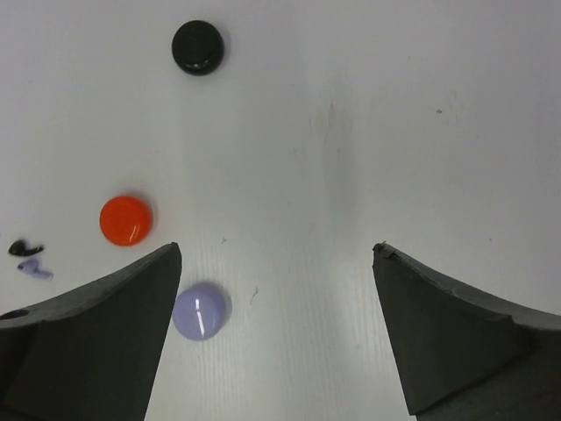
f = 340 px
Q: Looking at this photo, what's the depth of point 459,329 in cm? Tell me briefly.
A: Looks like 7.9 cm.
Q: What distance separates point 215,359 from the camera in cm? Tell me briefly.
A: 32.8 cm.
Q: Of point 491,134 and point 117,307, which is a longer way from the camera? Tell me briefly.
A: Point 491,134 is the farther one.
